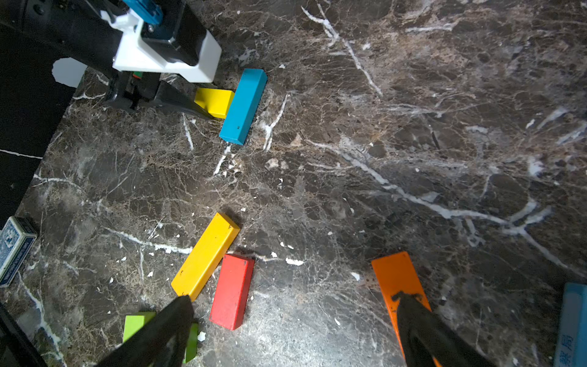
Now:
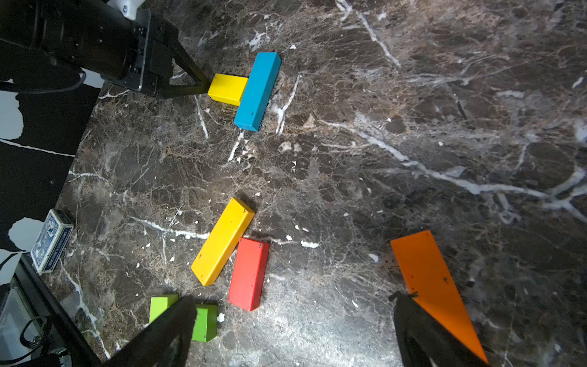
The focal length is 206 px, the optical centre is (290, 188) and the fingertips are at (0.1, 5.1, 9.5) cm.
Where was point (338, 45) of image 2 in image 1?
[325, 69]
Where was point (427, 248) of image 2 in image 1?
[405, 268]
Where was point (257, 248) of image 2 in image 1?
[242, 264]
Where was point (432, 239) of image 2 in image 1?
[409, 259]
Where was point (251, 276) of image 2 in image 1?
[235, 293]
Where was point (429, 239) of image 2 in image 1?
[406, 259]
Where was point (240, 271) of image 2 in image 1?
[224, 288]
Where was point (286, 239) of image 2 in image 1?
[271, 256]
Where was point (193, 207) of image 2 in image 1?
[175, 220]
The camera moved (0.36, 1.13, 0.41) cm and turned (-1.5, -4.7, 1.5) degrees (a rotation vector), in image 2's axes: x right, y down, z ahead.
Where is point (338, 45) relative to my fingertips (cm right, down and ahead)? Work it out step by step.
In image 1: (325, 69)
Lens distortion: small
With the camera's turn undone = (325, 69) rotated by (1.5, 4.7, -1.5) degrees = (340, 58)
Shift in y = 58 − 45 = 13 px
Pixels from centre = 58 − 188 = -130 px
Depth = (focal length × move down − pixels from centre × move ahead) / shift = (206 × 1.13 − (-130) × 0.41) / 13 = (232.78 − (-53.3)) / 13 = 286.08 / 13 = 22.0 cm
Right of the camera ≈ 5.1 cm
Down from the camera ≈ -14.3 cm
Offset = (right, down, depth) − fingertips = (5.1, -14.3, 22.0) − (0.1, 5.1, 9.5) = (5.0, -19.4, 12.5) cm
Between the fingers? no
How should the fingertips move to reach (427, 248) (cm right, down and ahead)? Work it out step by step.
In image 1: (405, 268)
Lens distortion: small, but non-square pixels can throw off triangulation
Depth by eye ≈ 15.0 cm
Right of the camera ≈ 10.0 cm
Down from the camera ≈ 4.1 cm
Offset = (right, down, depth) − fingertips = (10.0, 4.1, 15.0) − (0.1, 5.1, 9.5) = (9.9, -1.0, 5.5) cm
Between the fingers? no
